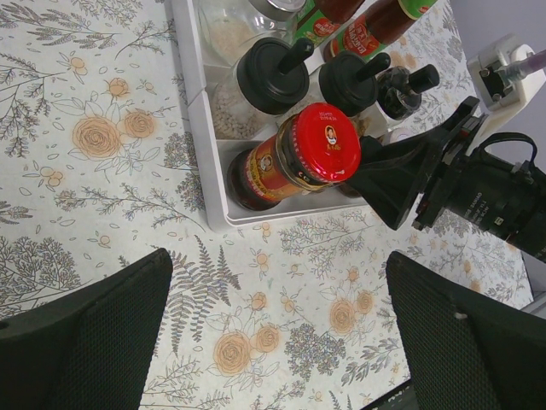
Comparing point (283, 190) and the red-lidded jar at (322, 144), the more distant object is point (283, 190).
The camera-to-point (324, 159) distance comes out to two hundred eighty-three millimetres.
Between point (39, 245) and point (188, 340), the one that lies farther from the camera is point (188, 340).
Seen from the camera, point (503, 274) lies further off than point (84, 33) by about three hundred four millimetres.
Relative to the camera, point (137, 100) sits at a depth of three hundred sixty-one millimetres.
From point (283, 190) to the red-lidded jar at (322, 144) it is sixty-three millimetres.
